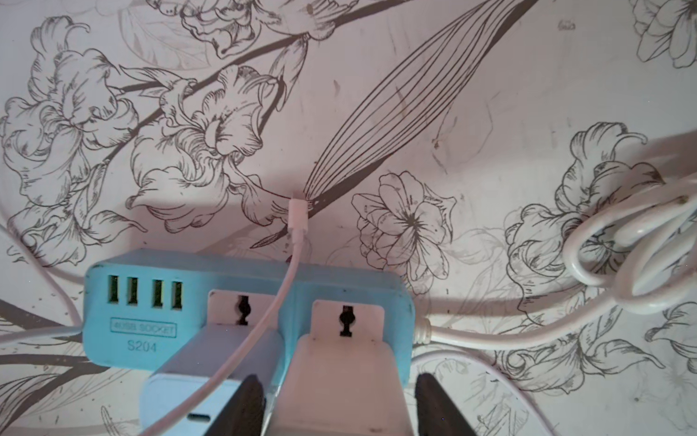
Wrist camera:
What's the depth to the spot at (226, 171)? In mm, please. 172 millimetres
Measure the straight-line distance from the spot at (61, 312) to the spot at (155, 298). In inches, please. 3.3 inches
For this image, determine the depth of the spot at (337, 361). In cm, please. 12.6 centimetres
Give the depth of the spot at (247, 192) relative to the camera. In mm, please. 173 millimetres
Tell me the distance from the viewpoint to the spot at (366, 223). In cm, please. 17.4 centimetres
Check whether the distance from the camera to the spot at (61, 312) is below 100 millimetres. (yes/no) No
